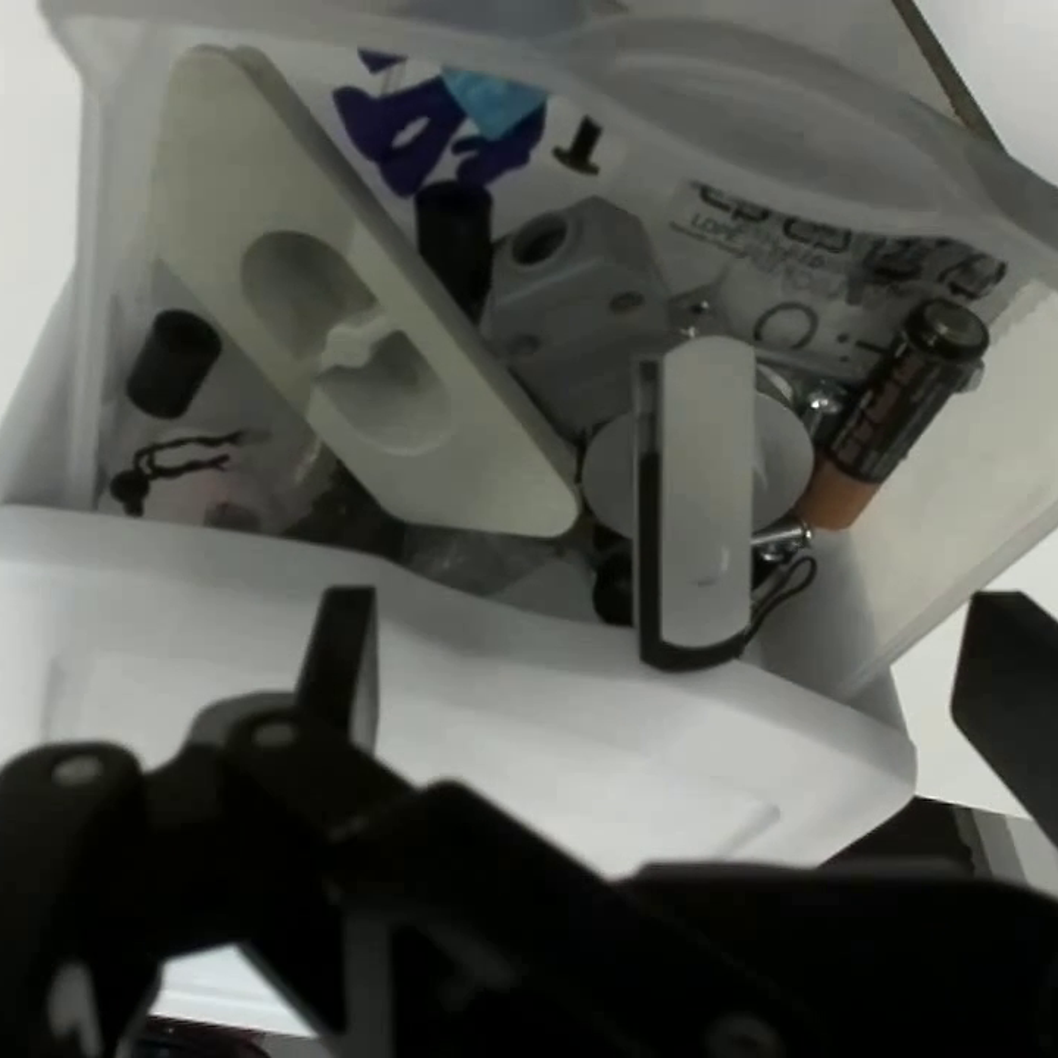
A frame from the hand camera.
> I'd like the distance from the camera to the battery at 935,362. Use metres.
0.179 m.
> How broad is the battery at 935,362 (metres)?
0.013 m.
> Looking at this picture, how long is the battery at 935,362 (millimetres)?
49 mm.
